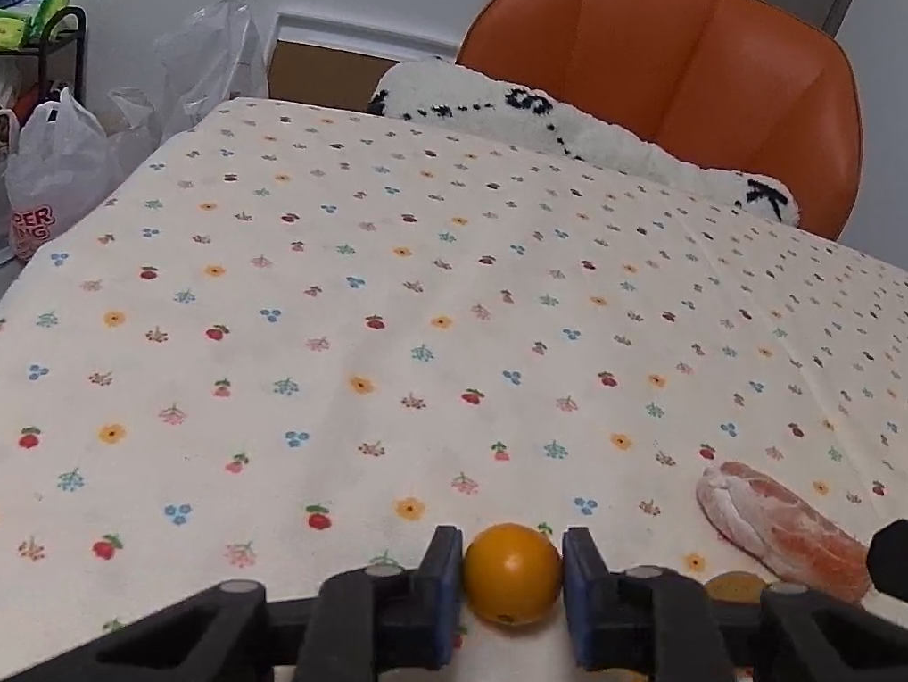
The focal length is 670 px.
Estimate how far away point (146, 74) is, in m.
1.296
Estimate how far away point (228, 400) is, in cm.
18.8
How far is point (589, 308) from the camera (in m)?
0.288
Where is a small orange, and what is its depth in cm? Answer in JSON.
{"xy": [512, 577], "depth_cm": 14.3}
